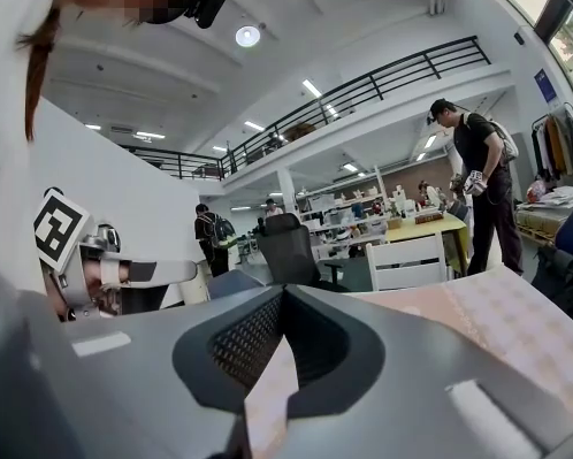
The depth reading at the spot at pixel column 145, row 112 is 426cm.
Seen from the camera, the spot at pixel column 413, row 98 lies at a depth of 207cm.
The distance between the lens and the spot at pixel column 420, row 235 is 111cm.
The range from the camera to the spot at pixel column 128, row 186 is 205cm.
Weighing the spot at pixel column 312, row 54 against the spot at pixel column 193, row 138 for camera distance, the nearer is the spot at pixel column 312, row 54.
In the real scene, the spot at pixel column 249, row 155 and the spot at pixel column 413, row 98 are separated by 435cm, point to point.
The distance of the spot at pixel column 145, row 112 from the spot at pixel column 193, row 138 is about 231cm.
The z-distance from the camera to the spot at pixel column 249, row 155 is 481cm.
